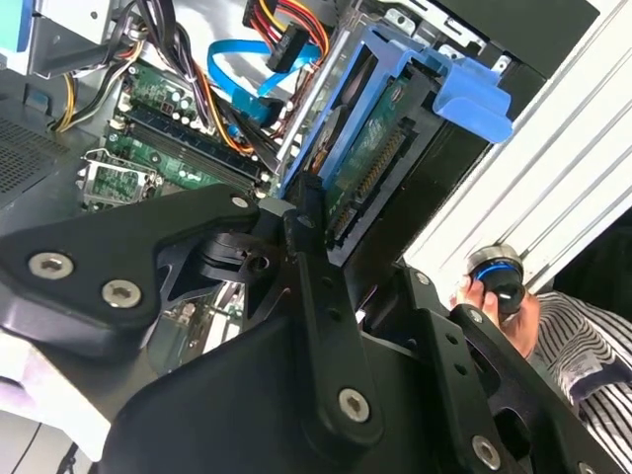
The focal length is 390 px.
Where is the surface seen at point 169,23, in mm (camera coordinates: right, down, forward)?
(-93, -137, 250)

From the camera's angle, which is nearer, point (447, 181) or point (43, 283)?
point (43, 283)

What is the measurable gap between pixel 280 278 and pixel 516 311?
44.7 centimetres

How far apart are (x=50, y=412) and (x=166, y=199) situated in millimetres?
49

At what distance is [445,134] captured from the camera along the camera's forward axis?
0.334 ft

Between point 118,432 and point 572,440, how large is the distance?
88 mm

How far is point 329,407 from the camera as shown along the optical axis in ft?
0.197

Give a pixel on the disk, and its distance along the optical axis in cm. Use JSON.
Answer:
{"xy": [380, 168], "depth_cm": 11.1}

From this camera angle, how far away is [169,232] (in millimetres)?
85

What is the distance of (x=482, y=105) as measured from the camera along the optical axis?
9.5 centimetres

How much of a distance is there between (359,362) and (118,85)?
387mm

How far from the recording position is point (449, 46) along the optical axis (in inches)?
8.31

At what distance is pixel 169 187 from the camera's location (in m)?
0.412

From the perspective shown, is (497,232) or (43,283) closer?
(43,283)

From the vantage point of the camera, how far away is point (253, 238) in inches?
4.15

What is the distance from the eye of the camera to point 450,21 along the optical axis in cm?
19.6

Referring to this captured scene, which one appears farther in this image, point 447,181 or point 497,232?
point 497,232

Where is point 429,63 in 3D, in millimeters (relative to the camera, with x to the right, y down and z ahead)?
(32, -48, 110)
